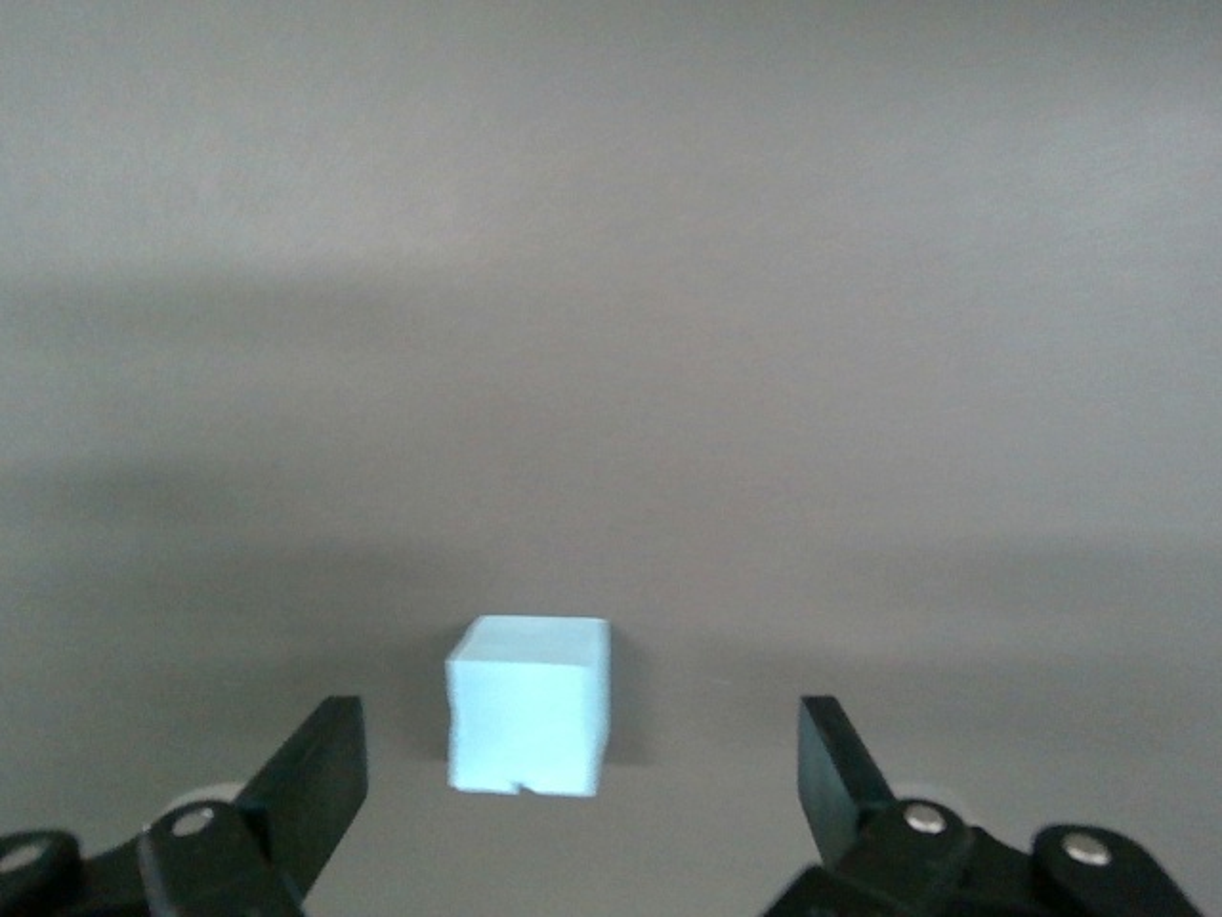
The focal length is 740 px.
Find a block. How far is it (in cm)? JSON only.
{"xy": [524, 677], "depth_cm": 29.9}
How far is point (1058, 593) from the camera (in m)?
0.352
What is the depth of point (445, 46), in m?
0.331
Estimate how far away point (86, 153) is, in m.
0.342
